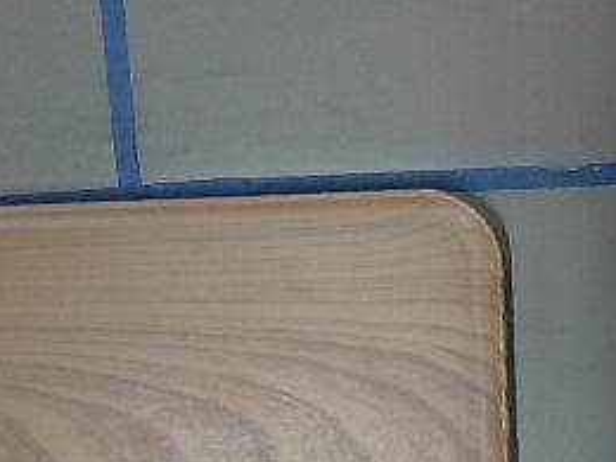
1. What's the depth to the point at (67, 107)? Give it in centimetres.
50.8cm
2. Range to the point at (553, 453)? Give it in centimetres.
47.9cm
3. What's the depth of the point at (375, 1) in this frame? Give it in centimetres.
48.0cm
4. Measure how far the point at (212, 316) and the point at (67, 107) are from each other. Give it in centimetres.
10.9cm
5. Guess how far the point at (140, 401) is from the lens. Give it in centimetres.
51.0cm
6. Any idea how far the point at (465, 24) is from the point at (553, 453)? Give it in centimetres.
19.3cm
